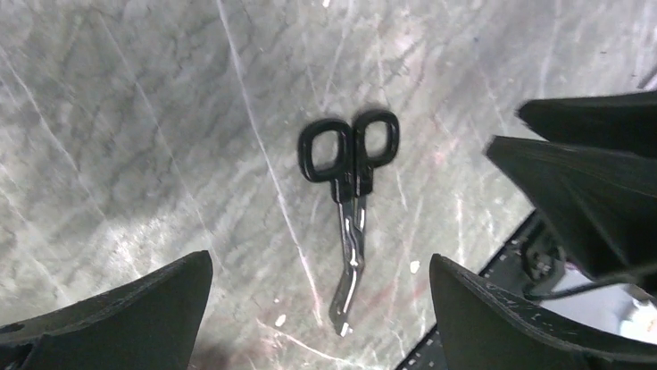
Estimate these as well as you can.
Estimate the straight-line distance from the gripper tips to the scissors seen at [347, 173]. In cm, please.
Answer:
7.6
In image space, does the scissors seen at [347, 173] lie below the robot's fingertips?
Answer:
no
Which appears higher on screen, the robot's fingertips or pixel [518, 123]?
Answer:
pixel [518, 123]
